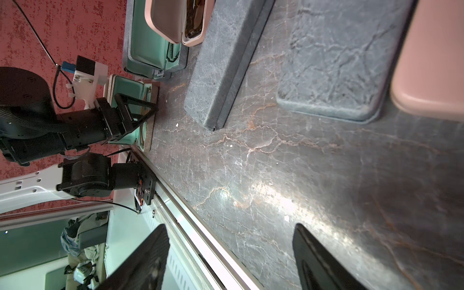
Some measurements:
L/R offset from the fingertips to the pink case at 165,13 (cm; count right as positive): -10.5
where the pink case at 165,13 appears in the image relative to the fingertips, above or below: above
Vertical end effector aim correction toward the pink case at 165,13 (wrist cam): up
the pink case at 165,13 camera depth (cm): 25.9
